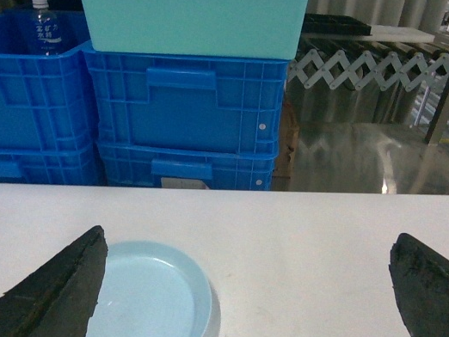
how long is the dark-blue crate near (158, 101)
0.295 m, roughly.
